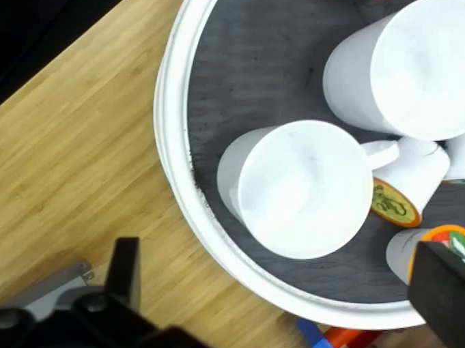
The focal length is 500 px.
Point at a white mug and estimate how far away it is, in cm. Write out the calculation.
Pixel: (293, 173)
Edge pixels: (280, 255), (319, 121)
Span in pixels = √((319 - 280)² + (255 - 121)²) = 140 px
Physical span ≈ 7.3 cm
Depth = focal length · physical span / span in pixels = 500 · 7.3 / 140 = 26.1 cm
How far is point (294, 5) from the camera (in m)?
0.330
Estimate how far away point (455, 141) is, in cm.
32.2
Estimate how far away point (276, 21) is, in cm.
33.1
